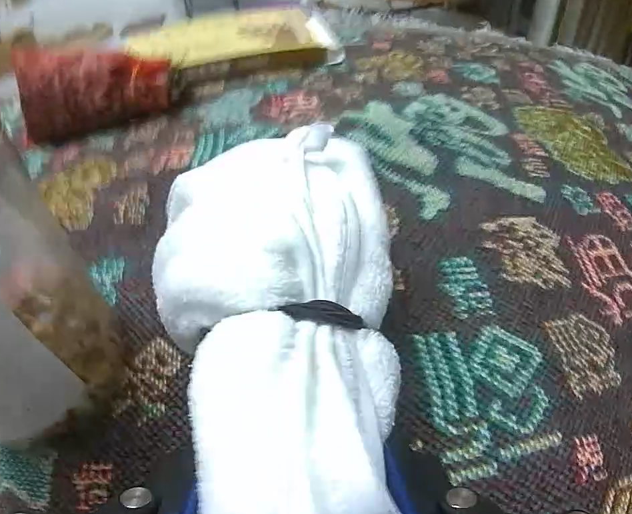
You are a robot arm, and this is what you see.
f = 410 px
Question: Depth of the white towel roll at (x=292, y=405) from the viewer? Use centimeters.
Answer: 8.4 cm

Question: what depth is the spot at (x=15, y=275) at
Use centimeters.
Answer: 8.4 cm

Question: In terms of depth, which comes first from the camera: the spot at (x=336, y=426) or the spot at (x=389, y=118)?
Answer: The spot at (x=336, y=426)

Question: How far is the spot at (x=157, y=185) from where the picture was taken? Use centimeters.
Answer: 21.6 cm

Question: How much is the distance from the white towel roll at (x=292, y=405) to the spot at (x=389, y=118)? Use centimeters.
Answer: 21.7 cm

